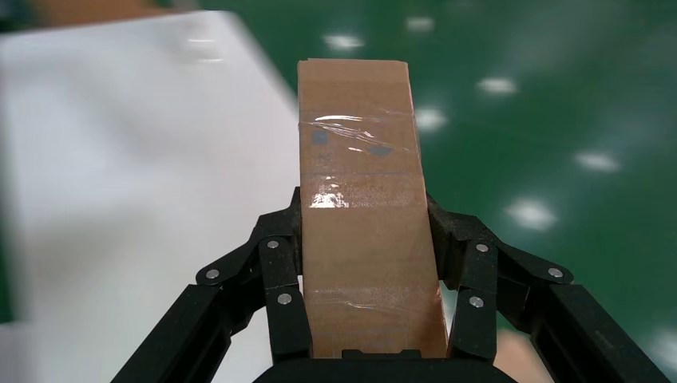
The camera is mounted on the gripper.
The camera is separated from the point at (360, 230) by 0.140 m.
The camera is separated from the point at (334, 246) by 0.136 m.
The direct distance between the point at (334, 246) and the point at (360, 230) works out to 0.012 m.
